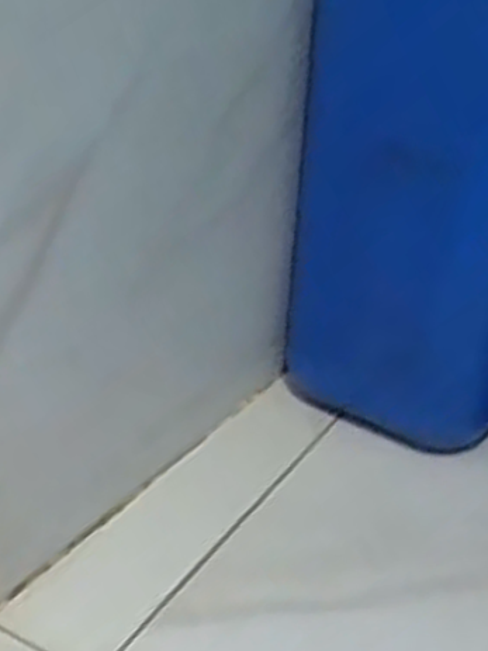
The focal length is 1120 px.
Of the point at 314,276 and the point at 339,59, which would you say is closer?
the point at 339,59

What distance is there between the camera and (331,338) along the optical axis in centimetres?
81.4

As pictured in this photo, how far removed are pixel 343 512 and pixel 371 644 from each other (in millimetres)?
94

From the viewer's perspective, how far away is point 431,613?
0.750 meters

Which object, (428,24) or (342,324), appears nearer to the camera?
(428,24)

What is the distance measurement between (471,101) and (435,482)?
253 millimetres

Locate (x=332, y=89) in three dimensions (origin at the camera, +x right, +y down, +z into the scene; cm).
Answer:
(5.7, -15.2, 73.5)

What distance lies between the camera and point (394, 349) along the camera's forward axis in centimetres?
79.7

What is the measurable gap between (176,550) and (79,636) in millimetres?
90

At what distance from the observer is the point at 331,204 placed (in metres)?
0.776

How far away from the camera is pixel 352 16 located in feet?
2.318

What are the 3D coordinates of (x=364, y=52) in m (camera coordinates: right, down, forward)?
(0.076, -0.170, 0.712)

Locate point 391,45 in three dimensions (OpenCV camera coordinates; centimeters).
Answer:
(9.0, -17.1, 69.8)

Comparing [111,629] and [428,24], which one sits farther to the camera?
[111,629]

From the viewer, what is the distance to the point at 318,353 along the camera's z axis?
82.4 cm

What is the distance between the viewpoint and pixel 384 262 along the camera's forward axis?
0.776 meters

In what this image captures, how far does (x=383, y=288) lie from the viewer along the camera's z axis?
0.784m

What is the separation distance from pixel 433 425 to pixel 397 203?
0.164 meters

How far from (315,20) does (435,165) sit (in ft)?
0.390

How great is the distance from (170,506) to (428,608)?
0.191m

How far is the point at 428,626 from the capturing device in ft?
2.462
